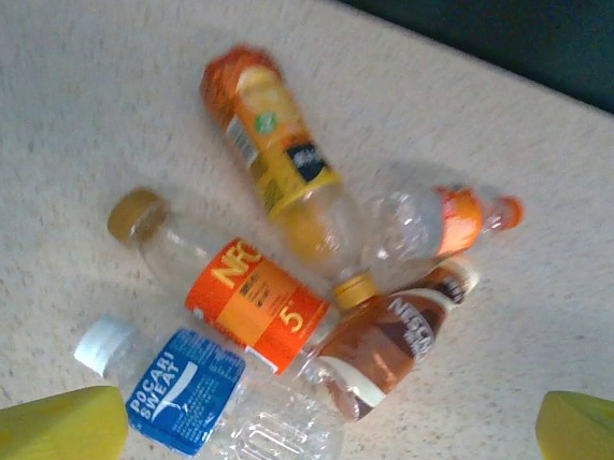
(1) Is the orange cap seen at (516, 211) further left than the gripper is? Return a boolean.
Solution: false
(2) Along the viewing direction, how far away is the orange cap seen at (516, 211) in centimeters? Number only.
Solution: 36.8
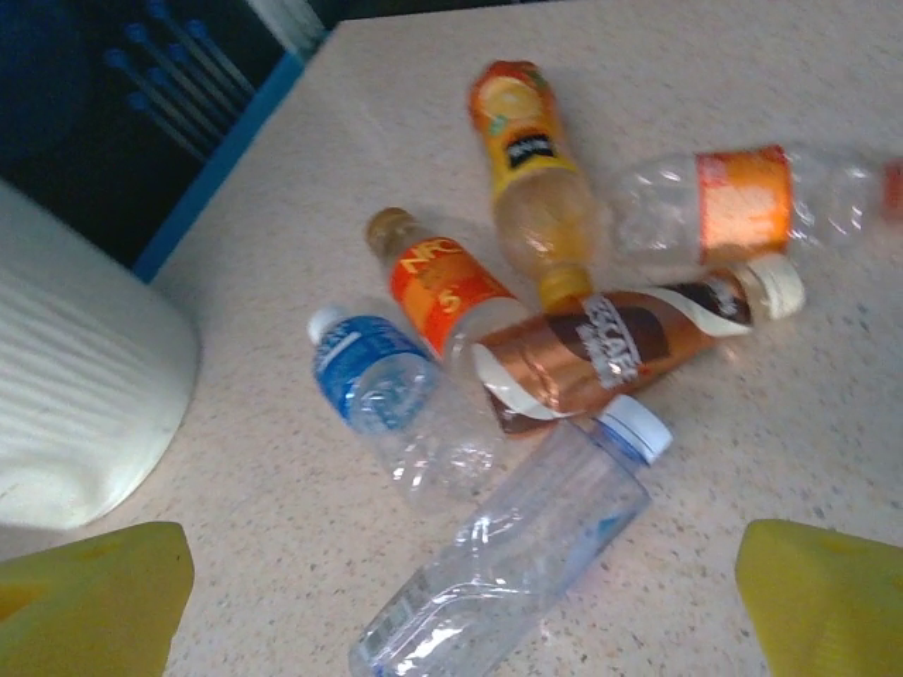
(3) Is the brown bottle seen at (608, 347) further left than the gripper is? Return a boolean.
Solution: false
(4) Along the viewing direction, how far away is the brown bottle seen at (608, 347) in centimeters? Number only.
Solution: 26.1
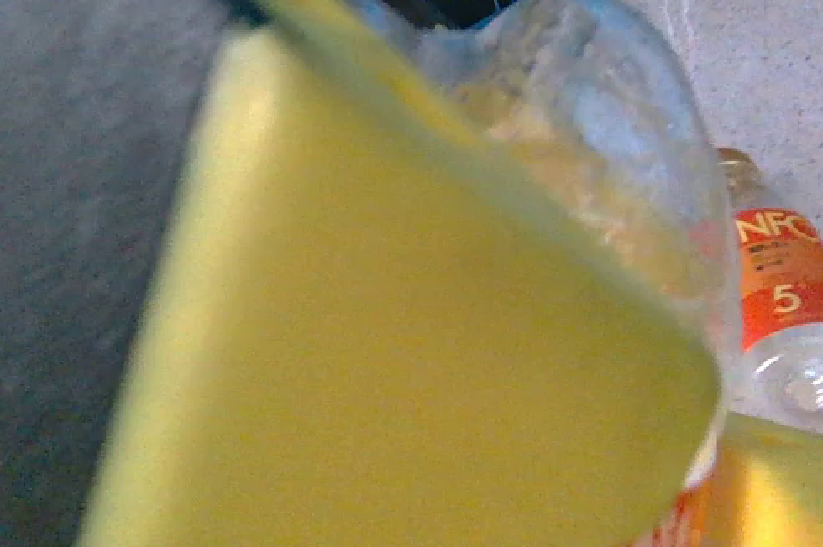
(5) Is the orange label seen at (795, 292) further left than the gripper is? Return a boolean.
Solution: false
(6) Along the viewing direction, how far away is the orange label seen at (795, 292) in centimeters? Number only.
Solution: 27.5
